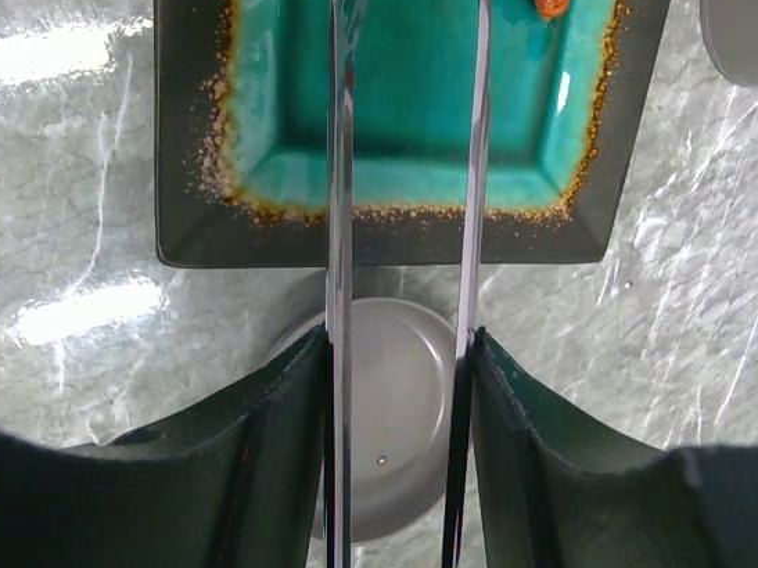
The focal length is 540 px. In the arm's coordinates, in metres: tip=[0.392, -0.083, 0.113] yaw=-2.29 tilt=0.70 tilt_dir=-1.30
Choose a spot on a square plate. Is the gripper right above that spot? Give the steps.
Square plate: pixel (241, 2)
Where the gripper would land: (329, 264)
Error right in the image ≈ -0.025 m
Error up in the image ≈ 0.094 m
Image right, in the arm's axes = (cos(yaw), sin(yaw)) = (cos(-2.29), sin(-2.29)) = (-0.659, -0.752)
Image up, in the arm's axes = (-sin(yaw), cos(yaw)) = (0.752, -0.659)
Move = error right * image right + error up * image up = -0.025 * (-0.659, -0.752) + 0.094 * (0.752, -0.659) = (0.087, -0.043) m
New position = tip + move = (0.392, -0.083) + (0.087, -0.043) = (0.479, -0.126) m
Distance to move = sqrt(0.087^2 + (-0.043)^2) = 0.097 m
Lined up (within 0.02 m)? 0.097 >= 0.02, so no
